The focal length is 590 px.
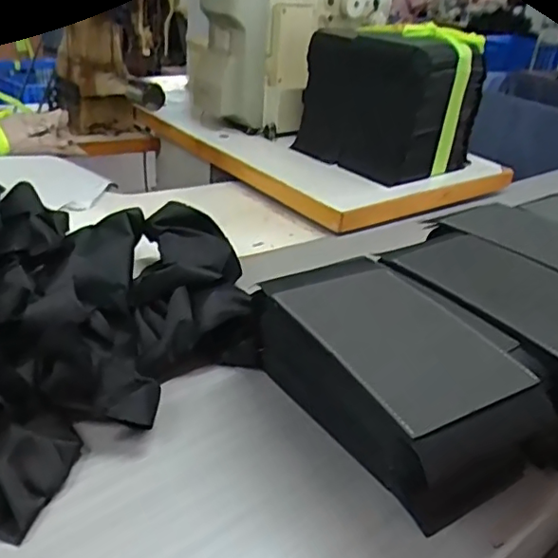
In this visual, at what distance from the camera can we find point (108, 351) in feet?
2.050

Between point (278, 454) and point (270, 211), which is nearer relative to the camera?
point (278, 454)

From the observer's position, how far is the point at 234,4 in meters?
1.288

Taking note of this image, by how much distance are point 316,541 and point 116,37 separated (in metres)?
1.324

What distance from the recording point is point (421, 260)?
0.856 metres

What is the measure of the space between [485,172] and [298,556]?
105.0 centimetres

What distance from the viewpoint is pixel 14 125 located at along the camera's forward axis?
1.281m

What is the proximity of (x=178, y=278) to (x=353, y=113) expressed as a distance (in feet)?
2.288

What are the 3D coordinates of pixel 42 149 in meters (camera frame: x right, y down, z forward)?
(-0.521, -0.285, 1.287)

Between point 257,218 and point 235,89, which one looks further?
point 235,89

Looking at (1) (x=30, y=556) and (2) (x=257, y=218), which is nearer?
(1) (x=30, y=556)

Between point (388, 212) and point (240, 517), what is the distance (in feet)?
2.396

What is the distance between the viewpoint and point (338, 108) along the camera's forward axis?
4.251 ft

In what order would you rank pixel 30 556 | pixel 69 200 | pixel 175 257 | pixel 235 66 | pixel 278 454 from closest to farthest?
pixel 30 556 → pixel 278 454 → pixel 175 257 → pixel 69 200 → pixel 235 66

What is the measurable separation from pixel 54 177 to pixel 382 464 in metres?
0.956

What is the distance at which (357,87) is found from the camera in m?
1.234

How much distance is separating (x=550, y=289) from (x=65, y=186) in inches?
36.31

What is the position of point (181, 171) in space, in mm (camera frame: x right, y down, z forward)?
(-257, -285, 1547)

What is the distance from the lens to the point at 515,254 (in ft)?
2.319

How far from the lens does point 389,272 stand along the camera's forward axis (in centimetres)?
64.5

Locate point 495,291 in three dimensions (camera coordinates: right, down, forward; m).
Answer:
(0.289, 0.017, 0.781)

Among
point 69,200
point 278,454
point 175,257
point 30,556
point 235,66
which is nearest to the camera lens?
point 30,556

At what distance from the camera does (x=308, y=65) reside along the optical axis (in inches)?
52.14
